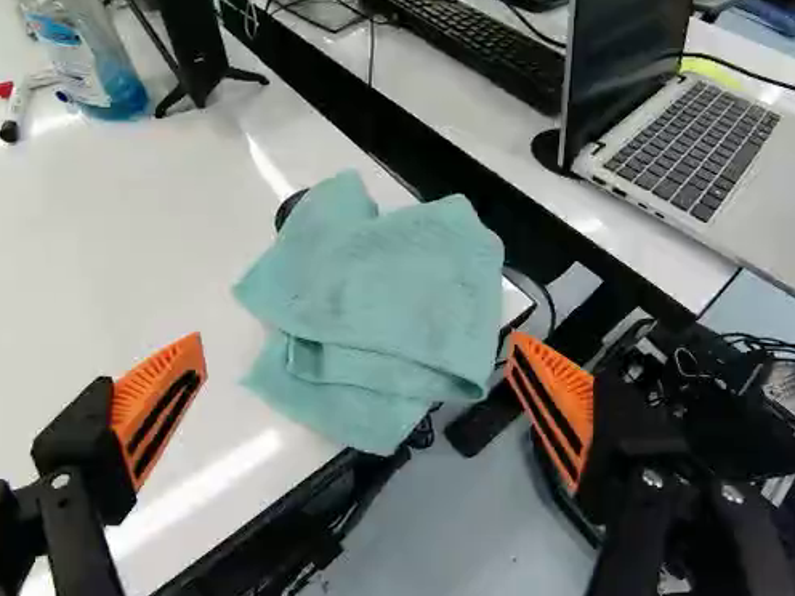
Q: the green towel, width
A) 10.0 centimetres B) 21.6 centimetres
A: B
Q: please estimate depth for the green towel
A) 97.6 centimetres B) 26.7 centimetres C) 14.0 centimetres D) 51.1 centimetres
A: B
